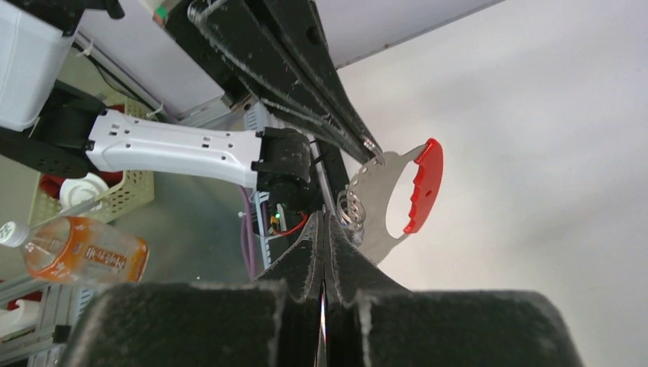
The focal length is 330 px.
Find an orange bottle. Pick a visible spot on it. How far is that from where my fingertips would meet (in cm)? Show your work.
Where the fingertips would meet: pixel (323, 221), depth ≈ 14.9 cm
Orange bottle: pixel (77, 251), depth ≈ 45.7 cm
Forward = object depth - fingertip depth = 45.7 - 14.9 = 30.8 cm
Right of the fingertips ≈ -34.8 cm
Down from the fingertips ≈ 7.9 cm
Total distance = √(forward² + right² + down²) = √(30.8² + (-34.8)² + 7.9²) = 47.1 cm
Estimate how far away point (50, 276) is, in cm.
44.4
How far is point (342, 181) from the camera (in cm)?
54.1
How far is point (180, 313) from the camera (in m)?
0.03
